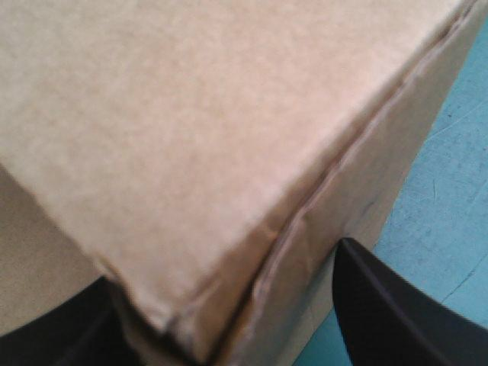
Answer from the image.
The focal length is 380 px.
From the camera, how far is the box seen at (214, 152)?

About 7.9 centimetres from the camera.

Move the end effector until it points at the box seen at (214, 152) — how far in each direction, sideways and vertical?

I'd say 0.7 centimetres to the left and 4.8 centimetres up.

